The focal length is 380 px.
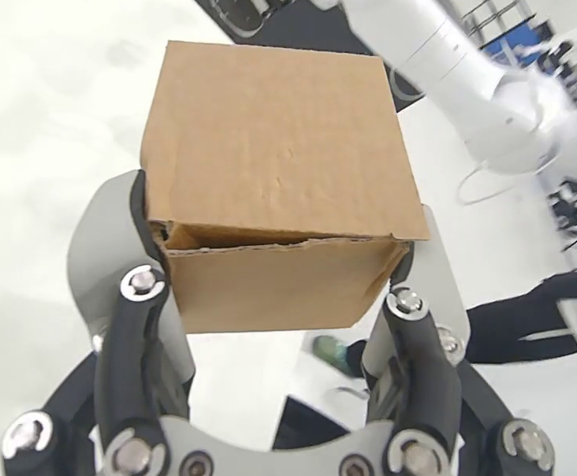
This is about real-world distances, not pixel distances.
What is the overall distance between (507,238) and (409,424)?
15.221ft

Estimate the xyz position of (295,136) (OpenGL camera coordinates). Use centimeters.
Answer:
(0.2, 3.1, -11.4)

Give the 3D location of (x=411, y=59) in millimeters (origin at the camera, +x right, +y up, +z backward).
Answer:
(153, 221, -454)

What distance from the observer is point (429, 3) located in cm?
42.4

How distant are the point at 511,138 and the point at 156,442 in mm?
516

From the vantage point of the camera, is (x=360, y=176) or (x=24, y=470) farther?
(x=360, y=176)

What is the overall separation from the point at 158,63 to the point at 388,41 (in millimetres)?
321

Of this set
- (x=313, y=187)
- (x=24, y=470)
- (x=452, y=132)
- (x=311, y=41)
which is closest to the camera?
(x=24, y=470)

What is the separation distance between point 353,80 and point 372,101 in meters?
0.011

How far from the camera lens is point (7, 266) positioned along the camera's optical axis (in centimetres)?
32.7

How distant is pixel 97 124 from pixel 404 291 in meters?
0.444

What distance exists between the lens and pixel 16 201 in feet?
1.133

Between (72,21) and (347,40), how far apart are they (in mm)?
884

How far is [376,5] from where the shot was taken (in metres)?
0.421

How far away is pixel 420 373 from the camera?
0.079 meters

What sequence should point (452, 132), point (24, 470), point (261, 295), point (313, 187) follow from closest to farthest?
point (24, 470) < point (313, 187) < point (261, 295) < point (452, 132)

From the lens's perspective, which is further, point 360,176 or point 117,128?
point 117,128

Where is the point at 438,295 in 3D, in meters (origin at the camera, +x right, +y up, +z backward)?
(0.038, -0.015, -0.098)

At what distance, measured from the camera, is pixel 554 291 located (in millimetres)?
940

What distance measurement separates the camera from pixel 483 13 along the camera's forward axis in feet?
19.605

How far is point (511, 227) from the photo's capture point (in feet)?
14.358

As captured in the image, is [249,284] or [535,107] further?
[535,107]

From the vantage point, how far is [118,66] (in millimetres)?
472
